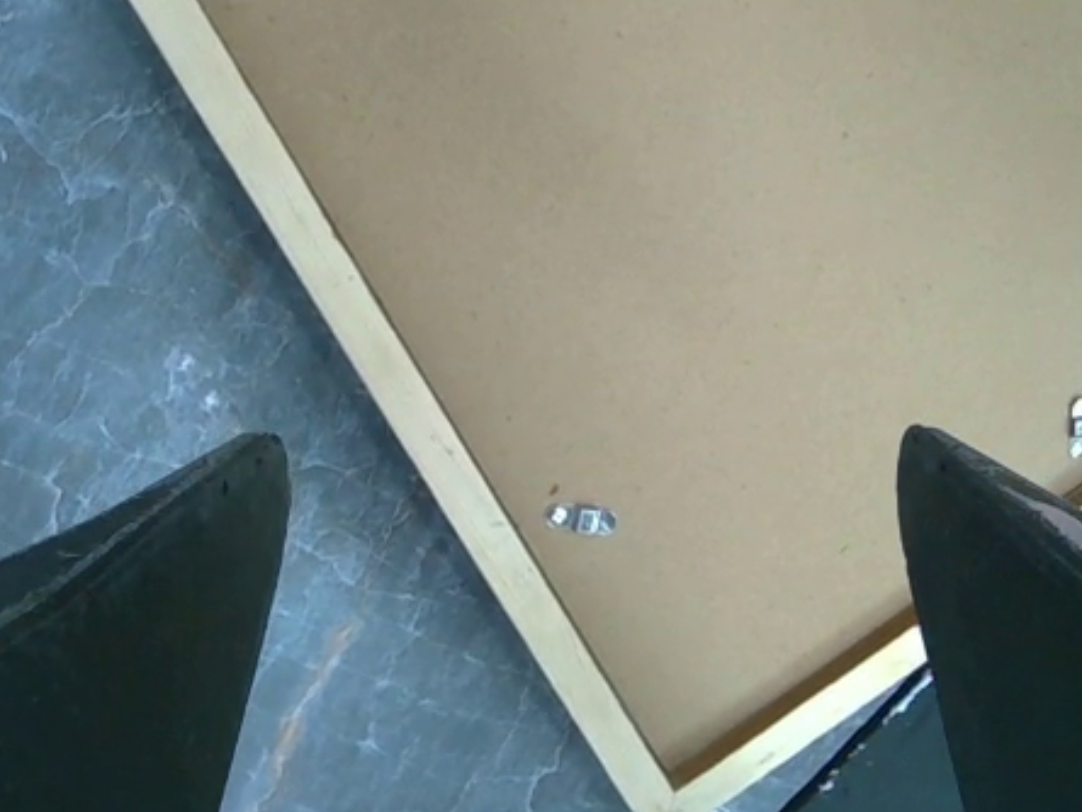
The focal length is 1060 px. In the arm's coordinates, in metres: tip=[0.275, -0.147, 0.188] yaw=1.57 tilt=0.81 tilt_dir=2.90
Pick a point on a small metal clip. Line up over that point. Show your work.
Small metal clip: pixel (582, 519)
Spot straight below the gripper: (453, 326)
Offset right in the picture ≈ 0.040 m
Offset up in the picture ≈ -0.063 m
Picture right, in the arm's axes = (cos(yaw), sin(yaw)) = (cos(1.57), sin(1.57)) = (0.001, 1.000)
Picture up, in the arm's axes = (-sin(yaw), cos(yaw)) = (-1.000, 0.001)
Move = offset right × picture right + offset up × picture up = 0.040 × (0.001, 1.000) + (-0.063) × (-1.000, 0.001) = (0.063, 0.040) m
Goal = tip + move = (0.275, -0.147) + (0.063, 0.040) = (0.338, -0.107) m
Distance to move = √(0.063² + 0.040²) = 0.075 m
Already lined up (within 0.02 m)? 0.075 ≥ 0.02, so no
